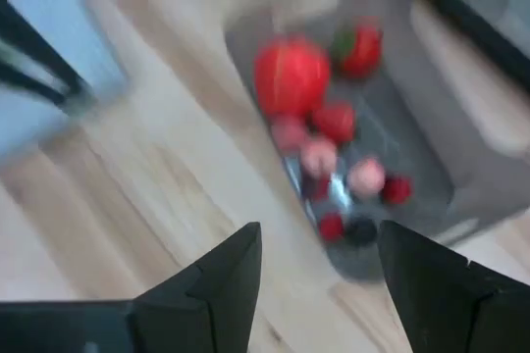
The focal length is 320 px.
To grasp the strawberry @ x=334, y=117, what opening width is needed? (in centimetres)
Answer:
I'd put it at 3.3 cm.
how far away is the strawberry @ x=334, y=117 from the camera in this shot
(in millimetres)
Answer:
Approximately 250 mm.
